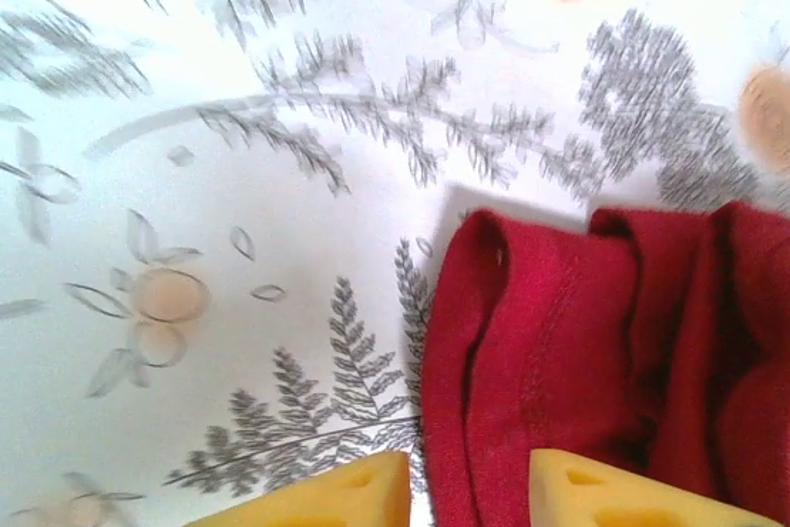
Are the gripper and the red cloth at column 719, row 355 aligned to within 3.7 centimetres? no
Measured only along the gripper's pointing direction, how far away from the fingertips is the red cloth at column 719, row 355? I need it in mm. 47
